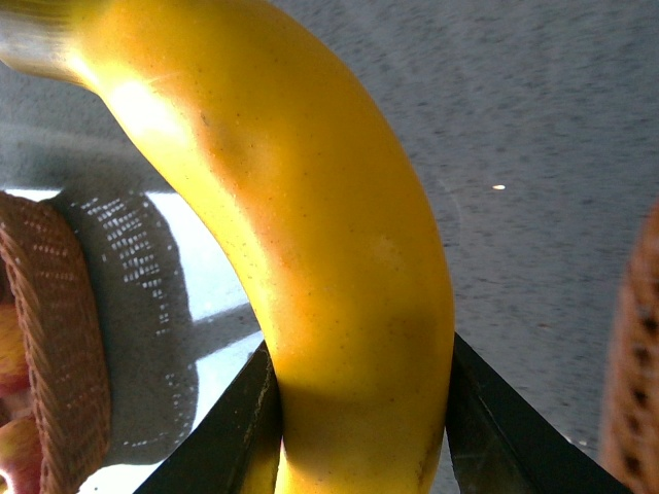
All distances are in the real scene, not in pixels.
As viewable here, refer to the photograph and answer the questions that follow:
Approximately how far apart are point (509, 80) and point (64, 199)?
36.8cm

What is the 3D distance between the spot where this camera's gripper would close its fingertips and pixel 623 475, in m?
0.124

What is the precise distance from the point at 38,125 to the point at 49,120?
0.018m

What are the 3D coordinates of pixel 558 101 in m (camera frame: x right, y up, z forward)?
(0.111, 0.073, 0.196)

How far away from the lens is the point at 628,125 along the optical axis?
18.5 cm

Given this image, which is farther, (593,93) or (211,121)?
(593,93)

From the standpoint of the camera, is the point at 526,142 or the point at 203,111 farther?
the point at 526,142

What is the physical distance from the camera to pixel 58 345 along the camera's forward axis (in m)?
0.303

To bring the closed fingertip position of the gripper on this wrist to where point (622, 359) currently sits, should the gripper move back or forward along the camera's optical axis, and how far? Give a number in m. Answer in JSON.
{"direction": "forward", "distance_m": 0.045}

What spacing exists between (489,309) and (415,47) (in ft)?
0.486

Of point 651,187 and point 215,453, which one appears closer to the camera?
point 215,453

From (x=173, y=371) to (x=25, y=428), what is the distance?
11.3 centimetres

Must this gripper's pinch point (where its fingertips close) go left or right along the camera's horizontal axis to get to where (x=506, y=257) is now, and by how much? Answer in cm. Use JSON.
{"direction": "right", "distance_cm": 8.5}

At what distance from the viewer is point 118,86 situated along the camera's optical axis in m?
0.073

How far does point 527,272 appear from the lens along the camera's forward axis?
0.212 metres

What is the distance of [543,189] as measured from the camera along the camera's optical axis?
20.4cm

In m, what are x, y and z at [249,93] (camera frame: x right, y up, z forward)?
(-0.013, 0.025, 0.064)

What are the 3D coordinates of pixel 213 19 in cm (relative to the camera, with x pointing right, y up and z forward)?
(-1.9, 3.7, 6.5)

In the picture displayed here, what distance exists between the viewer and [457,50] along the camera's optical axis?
213 millimetres

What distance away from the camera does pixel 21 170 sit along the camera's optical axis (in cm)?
38.8

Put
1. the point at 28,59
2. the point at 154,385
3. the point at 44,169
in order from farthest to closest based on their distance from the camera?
the point at 44,169, the point at 154,385, the point at 28,59

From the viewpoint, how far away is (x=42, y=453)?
0.287m

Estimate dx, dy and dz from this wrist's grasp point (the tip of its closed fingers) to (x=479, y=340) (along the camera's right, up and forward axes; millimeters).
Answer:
(75, -26, 125)

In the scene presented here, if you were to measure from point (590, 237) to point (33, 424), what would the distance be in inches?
15.62

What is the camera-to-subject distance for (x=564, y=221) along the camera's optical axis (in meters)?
0.201

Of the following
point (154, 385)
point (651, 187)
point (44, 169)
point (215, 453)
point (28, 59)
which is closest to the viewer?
point (215, 453)

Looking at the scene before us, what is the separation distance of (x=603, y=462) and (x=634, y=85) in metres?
0.161
